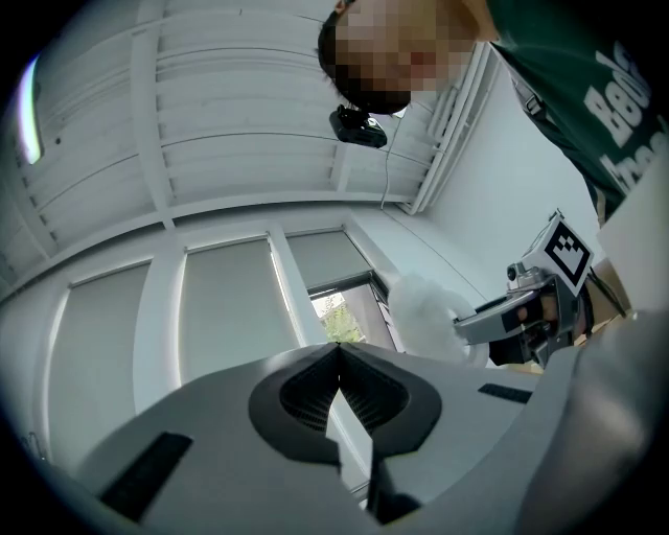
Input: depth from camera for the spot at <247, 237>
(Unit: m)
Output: around 1.32 m
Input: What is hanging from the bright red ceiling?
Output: The ceiling is actually white, not red.
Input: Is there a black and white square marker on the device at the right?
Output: Yes, there is.
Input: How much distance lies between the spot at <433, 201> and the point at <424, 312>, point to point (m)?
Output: around 2.69 m
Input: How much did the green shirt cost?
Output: Can't tell from the photo.
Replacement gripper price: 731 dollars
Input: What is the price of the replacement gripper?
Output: The replacement gripper costs 731 dollars.
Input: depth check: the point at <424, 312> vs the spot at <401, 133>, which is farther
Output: the spot at <401, 133>
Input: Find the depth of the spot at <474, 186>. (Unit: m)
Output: around 1.62 m
